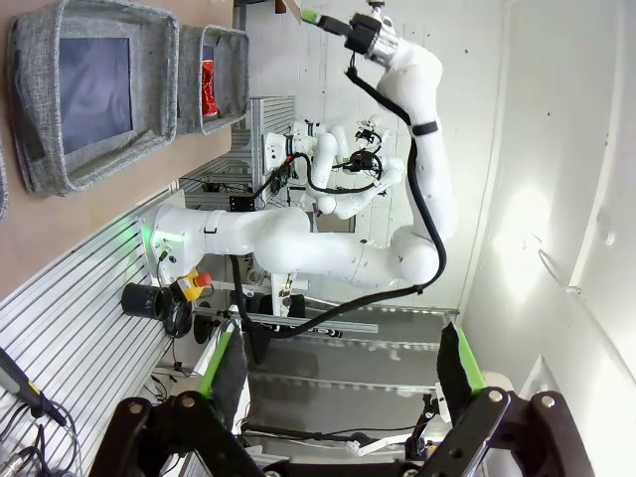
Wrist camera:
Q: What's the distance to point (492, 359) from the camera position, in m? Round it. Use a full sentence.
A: Seen from the camera, point (492, 359) lies at a depth of 2.83 m.
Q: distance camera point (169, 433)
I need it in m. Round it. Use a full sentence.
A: Point (169, 433) has a depth from the camera of 0.09 m.
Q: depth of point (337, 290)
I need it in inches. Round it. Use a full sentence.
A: The distance from the camera to point (337, 290) is 157 in.
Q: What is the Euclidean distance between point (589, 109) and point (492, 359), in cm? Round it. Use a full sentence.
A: The Euclidean distance from point (589, 109) to point (492, 359) measures 218 cm.
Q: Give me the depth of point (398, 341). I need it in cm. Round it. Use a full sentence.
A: The camera is separated from point (398, 341) by 364 cm.
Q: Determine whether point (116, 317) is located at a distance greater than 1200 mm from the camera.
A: No.
